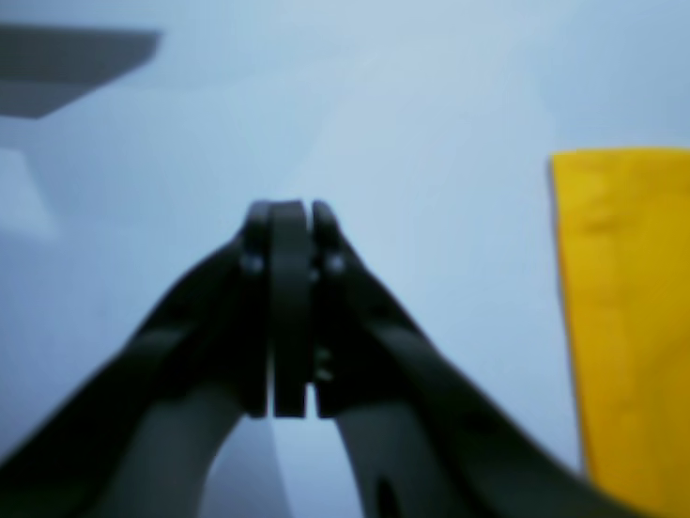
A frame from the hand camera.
- What is the depth value of the point at x=361, y=83?
[a] 30.0 cm [b] 15.6 cm
- a
- What is the depth value of the point at x=14, y=514?
[a] 4.7 cm [b] 2.5 cm
- a
- What is the depth value of the point at x=32, y=181?
[a] 77.3 cm [b] 34.4 cm [c] 51.6 cm
- b
- What is the depth value of the point at x=175, y=246?
[a] 28.8 cm [b] 59.7 cm [c] 41.4 cm
- a
